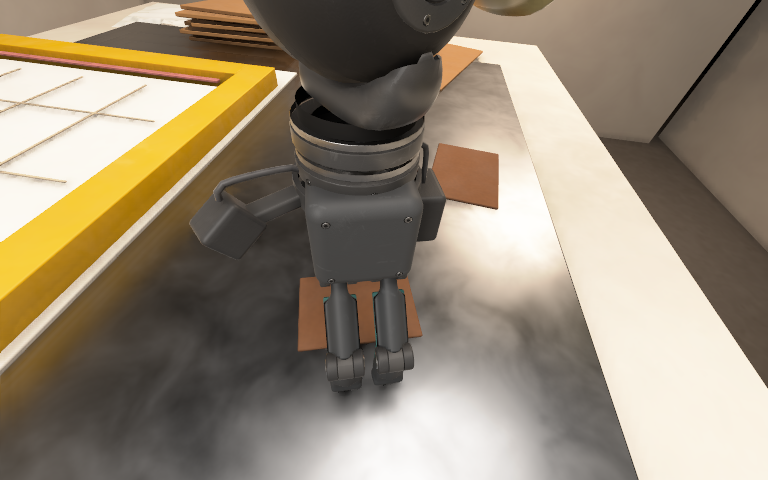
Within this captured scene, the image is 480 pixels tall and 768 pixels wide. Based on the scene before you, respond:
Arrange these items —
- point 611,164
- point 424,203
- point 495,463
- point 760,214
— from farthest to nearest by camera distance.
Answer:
point 760,214
point 611,164
point 495,463
point 424,203

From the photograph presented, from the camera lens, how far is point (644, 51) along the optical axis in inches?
71.70

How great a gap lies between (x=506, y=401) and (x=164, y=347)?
0.849 ft

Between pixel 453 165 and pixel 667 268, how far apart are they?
27.0cm

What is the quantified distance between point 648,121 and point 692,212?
0.786 m

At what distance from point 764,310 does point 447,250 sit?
1.752 meters

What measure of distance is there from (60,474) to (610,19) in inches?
100.14

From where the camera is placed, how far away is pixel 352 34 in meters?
0.089

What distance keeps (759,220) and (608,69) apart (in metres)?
1.132

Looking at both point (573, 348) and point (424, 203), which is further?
point (573, 348)

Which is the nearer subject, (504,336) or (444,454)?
(444,454)

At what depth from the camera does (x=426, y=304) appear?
27.7cm

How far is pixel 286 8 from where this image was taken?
0.284ft

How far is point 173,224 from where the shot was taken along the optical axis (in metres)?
0.324

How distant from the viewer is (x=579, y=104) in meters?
2.077

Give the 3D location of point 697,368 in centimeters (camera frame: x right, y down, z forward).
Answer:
(26.7, 11.0, 26.4)

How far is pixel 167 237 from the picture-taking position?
0.311 meters

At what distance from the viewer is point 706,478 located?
0.210 metres

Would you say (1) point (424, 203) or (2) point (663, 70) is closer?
(1) point (424, 203)

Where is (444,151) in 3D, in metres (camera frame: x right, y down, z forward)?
(0.088, -0.129, 0.453)

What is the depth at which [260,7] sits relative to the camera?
0.092 m

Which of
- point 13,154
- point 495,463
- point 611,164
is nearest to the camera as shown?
point 495,463

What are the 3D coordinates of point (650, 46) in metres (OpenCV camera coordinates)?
(1.549, -1.125, 1.800)
